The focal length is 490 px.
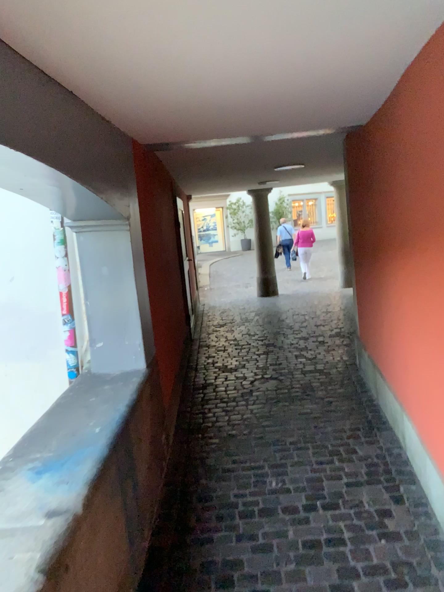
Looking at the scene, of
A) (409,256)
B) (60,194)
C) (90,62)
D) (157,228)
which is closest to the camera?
(90,62)

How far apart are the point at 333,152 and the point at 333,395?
6.37 feet

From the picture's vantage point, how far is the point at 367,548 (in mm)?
2084

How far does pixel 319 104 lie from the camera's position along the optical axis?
2.41m

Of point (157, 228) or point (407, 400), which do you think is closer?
point (407, 400)

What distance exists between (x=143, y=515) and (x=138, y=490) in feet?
0.51

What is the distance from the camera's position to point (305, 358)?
16.3ft

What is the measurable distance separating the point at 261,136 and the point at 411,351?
165cm

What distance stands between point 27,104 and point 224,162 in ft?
10.1

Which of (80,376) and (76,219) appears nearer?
(76,219)

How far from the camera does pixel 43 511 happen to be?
1.43 m

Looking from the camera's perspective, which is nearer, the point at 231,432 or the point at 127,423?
the point at 127,423

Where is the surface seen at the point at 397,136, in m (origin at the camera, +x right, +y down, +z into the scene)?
(0.83, -0.72, 2.32)

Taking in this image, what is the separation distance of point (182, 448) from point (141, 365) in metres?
0.76

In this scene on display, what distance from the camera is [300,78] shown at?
6.45 ft

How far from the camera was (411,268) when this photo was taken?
2369 millimetres

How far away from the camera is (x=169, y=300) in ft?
13.0

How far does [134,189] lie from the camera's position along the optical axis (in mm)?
2818

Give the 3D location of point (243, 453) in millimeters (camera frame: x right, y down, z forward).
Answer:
(135, 1011, 3045)

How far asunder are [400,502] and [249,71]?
6.82 ft

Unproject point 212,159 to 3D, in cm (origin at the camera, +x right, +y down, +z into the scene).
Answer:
(-7, -113, 430)

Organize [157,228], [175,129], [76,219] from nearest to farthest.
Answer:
[76,219] → [175,129] → [157,228]

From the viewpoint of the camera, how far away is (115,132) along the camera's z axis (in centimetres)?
260
